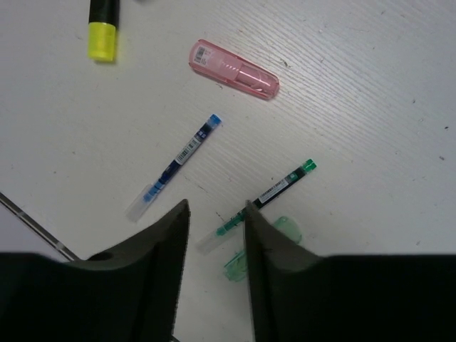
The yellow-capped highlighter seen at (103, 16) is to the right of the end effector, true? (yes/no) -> no
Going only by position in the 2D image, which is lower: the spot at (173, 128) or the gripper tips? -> The gripper tips are lower in the 2D image.
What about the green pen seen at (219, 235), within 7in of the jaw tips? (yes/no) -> yes
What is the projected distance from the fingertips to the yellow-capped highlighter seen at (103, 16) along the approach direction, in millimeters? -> 205mm.
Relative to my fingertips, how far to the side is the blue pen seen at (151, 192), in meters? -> That's 0.072m left.
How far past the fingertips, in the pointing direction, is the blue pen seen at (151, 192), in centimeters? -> Around 8.3cm to go.
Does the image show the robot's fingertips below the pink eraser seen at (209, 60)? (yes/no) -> Yes.
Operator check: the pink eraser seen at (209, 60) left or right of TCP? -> Left, judging by the image.
